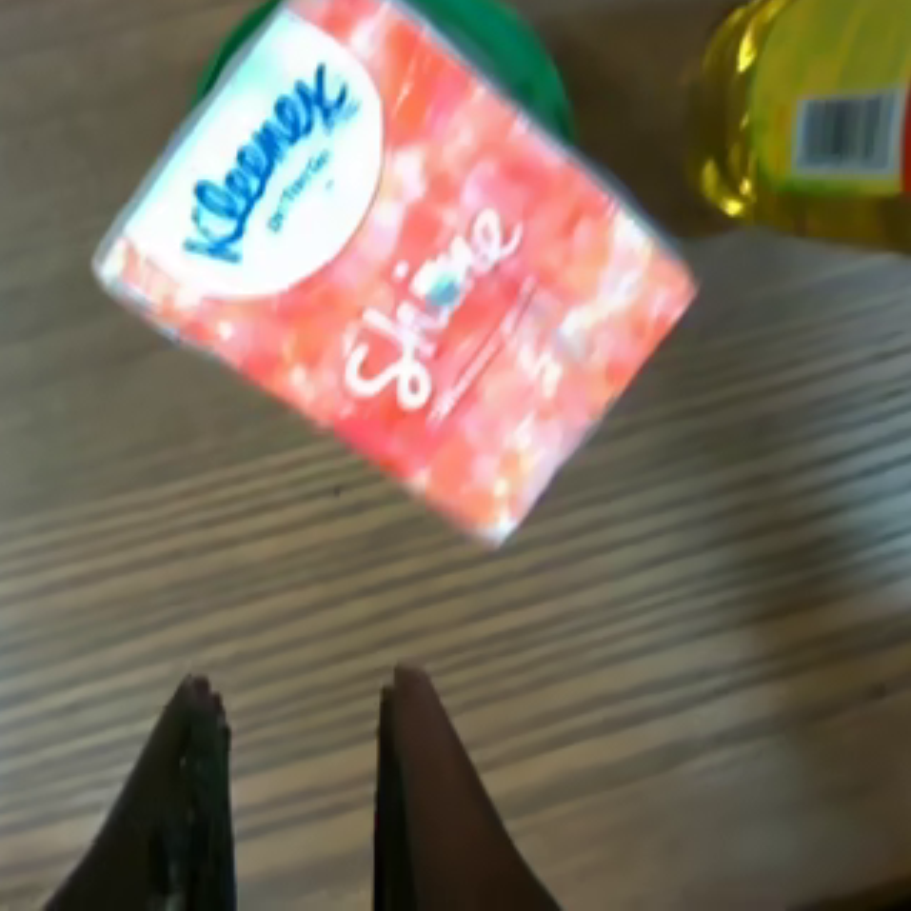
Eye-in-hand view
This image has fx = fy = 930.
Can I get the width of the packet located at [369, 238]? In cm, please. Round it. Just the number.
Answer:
7
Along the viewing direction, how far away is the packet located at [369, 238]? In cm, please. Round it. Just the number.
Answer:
13
